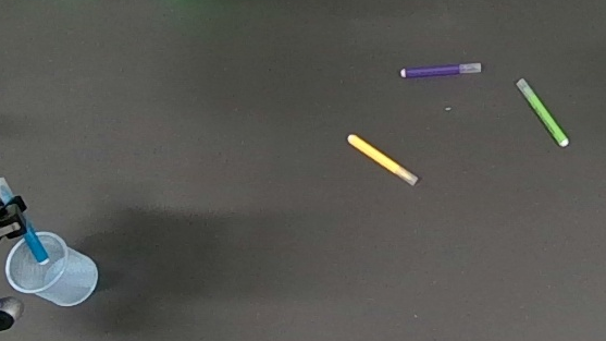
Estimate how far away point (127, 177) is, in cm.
113.9
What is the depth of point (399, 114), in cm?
115.9
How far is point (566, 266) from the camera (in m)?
1.06
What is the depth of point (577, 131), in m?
1.13
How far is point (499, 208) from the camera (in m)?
1.09
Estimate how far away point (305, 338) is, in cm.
104.0
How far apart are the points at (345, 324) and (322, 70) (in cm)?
42.7
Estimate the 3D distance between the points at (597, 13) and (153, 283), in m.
0.84
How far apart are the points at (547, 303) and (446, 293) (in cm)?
14.8
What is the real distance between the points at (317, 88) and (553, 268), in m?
0.48
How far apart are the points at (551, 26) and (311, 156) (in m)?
0.46
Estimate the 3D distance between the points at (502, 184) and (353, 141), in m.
0.25
